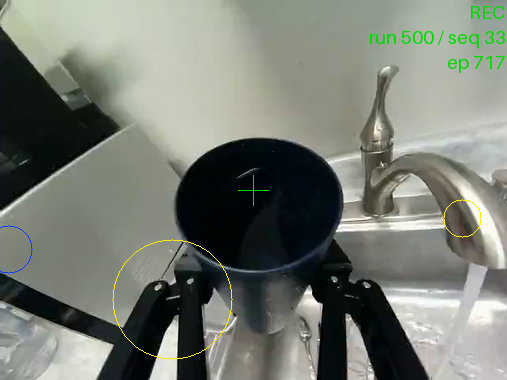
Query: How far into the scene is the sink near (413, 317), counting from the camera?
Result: It's about 0.412 meters away.
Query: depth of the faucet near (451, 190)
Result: About 0.163 meters from the camera.
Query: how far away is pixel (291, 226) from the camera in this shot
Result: Maybe 0.154 meters.
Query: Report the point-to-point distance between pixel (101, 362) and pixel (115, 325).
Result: The distance is about 0.111 meters.
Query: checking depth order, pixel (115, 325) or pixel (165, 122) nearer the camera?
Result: Pixel (115, 325), by the look of it.
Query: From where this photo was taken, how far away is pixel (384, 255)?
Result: I'd estimate 0.409 meters.
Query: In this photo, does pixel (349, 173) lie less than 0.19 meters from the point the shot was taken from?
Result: No.
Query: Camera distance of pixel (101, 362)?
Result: I'd say 0.374 meters.
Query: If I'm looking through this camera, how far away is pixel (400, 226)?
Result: That's 0.363 meters.
